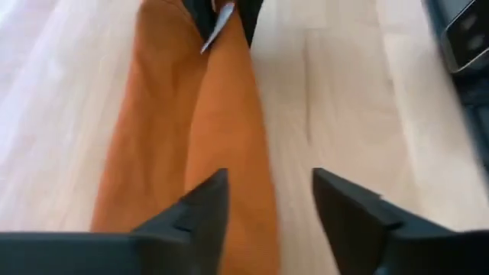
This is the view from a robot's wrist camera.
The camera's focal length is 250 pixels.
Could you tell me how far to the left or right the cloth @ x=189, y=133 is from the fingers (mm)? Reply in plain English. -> Just about 52 millimeters to the left.
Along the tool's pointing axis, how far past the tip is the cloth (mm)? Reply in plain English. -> The cloth: 72 millimeters.
